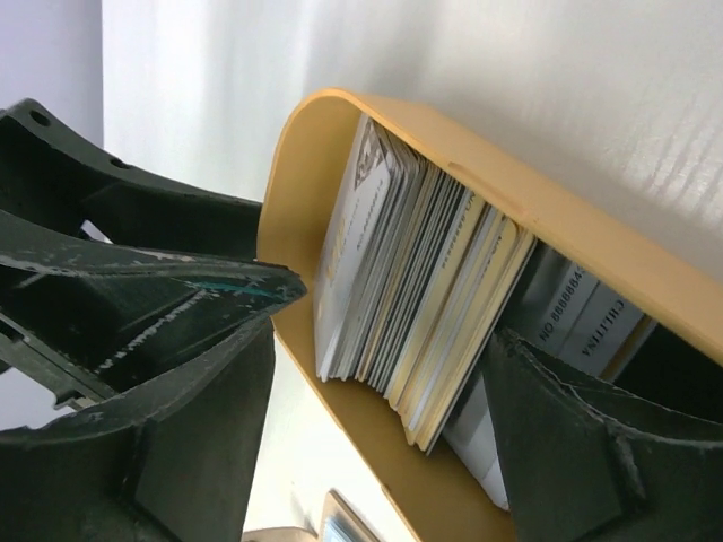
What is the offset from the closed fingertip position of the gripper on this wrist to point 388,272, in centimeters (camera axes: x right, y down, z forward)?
(0.4, -1.7, 0.1)

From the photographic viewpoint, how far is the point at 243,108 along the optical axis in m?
0.300

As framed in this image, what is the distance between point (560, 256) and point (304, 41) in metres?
0.172

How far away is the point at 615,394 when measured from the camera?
0.086 m

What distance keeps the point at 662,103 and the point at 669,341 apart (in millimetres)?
60

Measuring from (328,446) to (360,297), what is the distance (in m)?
0.138

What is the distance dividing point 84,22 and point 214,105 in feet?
1.182

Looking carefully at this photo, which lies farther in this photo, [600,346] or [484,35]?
[484,35]

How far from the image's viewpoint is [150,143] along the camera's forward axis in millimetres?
457

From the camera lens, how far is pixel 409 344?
155 mm

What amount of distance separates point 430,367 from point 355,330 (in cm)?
2.8

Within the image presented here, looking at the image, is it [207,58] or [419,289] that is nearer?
[419,289]

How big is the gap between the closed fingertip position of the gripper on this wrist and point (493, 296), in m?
0.037

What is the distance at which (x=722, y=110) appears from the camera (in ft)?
0.356

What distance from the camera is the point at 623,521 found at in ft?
0.203

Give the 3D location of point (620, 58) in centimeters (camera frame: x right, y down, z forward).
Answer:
(6.8, -5.6, 12.5)

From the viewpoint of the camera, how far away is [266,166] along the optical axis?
0.932 ft

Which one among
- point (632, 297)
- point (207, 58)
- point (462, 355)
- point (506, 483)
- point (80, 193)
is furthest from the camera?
point (207, 58)

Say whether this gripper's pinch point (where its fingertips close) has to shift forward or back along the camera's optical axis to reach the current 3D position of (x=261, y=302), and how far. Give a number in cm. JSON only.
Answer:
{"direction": "forward", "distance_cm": 3.5}

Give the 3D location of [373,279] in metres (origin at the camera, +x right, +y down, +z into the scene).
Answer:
(0.004, 0.003, 0.152)

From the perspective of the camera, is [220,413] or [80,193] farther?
[80,193]

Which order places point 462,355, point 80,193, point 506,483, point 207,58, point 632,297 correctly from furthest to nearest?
1. point 207,58
2. point 80,193
3. point 462,355
4. point 506,483
5. point 632,297

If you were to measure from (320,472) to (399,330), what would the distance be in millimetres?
152

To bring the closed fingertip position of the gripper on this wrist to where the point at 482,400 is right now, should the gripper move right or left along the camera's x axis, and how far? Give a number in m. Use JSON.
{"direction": "right", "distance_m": 0.033}

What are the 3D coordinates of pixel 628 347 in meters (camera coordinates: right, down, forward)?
(0.071, 0.020, 0.125)

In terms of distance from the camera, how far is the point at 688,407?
115 mm

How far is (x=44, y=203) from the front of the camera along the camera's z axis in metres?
0.199
